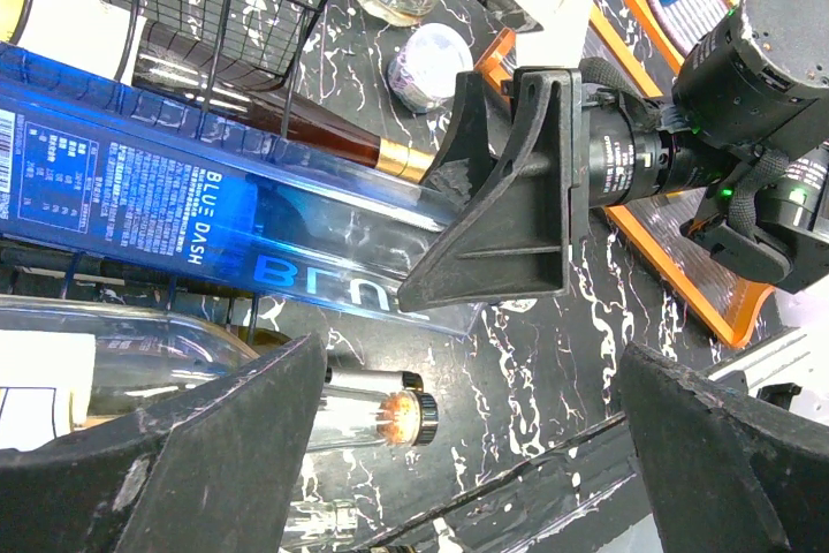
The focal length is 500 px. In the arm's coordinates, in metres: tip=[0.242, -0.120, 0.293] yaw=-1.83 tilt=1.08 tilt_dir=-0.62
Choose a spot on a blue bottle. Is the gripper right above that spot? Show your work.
Blue bottle: pixel (144, 183)
Where the gripper would land: (273, 331)
Error right in the picture: about -0.086 m
Error up in the picture: about 0.059 m
Picture right, in the arm's axes = (cos(yaw), sin(yaw)) = (cos(-1.83), sin(-1.83)) = (-0.256, -0.967)
Picture up, in the arm's axes = (-sin(yaw), cos(yaw)) = (0.967, -0.256)
Move = error right * picture right + error up * picture up = -0.086 * (-0.256, -0.967) + 0.059 * (0.967, -0.256) = (0.079, 0.068) m
Goal = tip + move = (0.242, -0.120) + (0.079, 0.068) = (0.321, -0.052) m
Length of the move = sqrt(0.079^2 + 0.068^2) = 0.104 m
Lined up (within 0.02 m)? 0.104 >= 0.02, so no
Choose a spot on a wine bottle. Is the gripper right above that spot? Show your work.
Wine bottle: pixel (73, 31)
Where the gripper would land: (273, 331)
Error right in the picture: about -0.125 m
Error up in the picture: about 0.158 m
Picture right, in the arm's axes = (cos(yaw), sin(yaw)) = (cos(-1.83), sin(-1.83)) = (-0.256, -0.967)
Picture up, in the arm's axes = (-sin(yaw), cos(yaw)) = (0.967, -0.256)
Move = error right * picture right + error up * picture up = -0.125 * (-0.256, -0.967) + 0.158 * (0.967, -0.256) = (0.185, 0.080) m
Goal = tip + move = (0.242, -0.120) + (0.185, 0.080) = (0.427, -0.040) m
Length of the move = sqrt(0.185^2 + 0.080^2) = 0.202 m
Lined up (within 0.02 m)? 0.202 >= 0.02, so no
